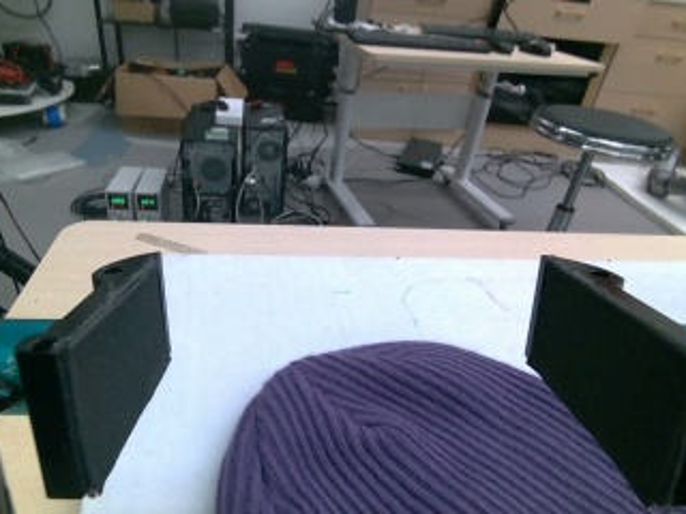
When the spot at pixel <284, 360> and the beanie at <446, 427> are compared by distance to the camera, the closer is the beanie at <446, 427>.
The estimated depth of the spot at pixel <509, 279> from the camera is 389 mm.
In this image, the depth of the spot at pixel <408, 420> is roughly 230 mm.
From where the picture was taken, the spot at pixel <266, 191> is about 1662 mm away.
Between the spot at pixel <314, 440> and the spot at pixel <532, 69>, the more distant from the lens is the spot at pixel <532, 69>.
